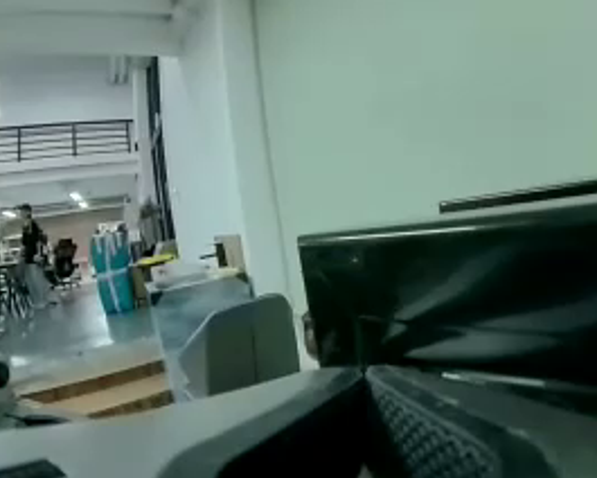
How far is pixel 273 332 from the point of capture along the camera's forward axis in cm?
121.9

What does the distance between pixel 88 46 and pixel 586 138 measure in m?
3.312

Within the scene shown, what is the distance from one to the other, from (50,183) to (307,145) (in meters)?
6.904

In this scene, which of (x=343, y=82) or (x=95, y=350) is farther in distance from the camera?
(x=95, y=350)

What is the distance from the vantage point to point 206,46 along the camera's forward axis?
2.062 metres

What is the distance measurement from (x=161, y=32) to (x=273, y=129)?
1824mm

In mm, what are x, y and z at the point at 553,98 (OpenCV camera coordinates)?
(580, -320, 602)

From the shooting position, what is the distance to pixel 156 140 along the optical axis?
19.304ft

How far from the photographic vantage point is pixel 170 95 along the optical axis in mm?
3232

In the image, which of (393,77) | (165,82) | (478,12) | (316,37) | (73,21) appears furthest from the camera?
(165,82)

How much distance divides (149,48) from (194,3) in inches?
27.94

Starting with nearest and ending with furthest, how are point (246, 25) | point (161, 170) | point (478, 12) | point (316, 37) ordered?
1. point (478, 12)
2. point (316, 37)
3. point (246, 25)
4. point (161, 170)

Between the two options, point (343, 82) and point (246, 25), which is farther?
point (246, 25)

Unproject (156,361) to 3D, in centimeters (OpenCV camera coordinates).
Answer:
(-103.4, 88.6, 241.5)

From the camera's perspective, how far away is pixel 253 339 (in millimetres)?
1171

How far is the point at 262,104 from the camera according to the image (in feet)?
6.148

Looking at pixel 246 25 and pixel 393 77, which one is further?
pixel 246 25

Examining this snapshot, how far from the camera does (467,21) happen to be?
739 mm

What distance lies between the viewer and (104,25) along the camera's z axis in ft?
7.919

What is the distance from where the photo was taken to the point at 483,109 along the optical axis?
0.769m

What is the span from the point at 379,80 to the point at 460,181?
0.476m

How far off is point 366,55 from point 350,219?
64.4cm

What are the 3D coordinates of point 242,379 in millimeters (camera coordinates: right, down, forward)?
(-202, 485, 1167)
